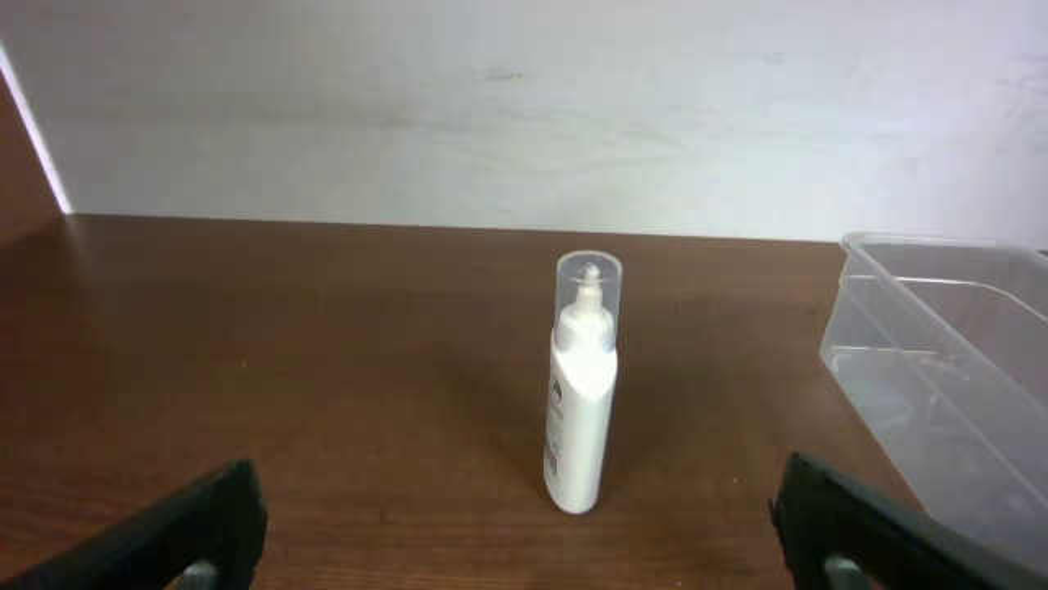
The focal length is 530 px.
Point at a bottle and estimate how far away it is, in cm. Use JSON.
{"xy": [583, 358], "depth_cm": 24.5}
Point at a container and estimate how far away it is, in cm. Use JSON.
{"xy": [934, 353], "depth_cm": 29.0}
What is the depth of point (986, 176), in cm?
58.1
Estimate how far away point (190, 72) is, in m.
0.545
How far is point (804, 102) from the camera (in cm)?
54.6
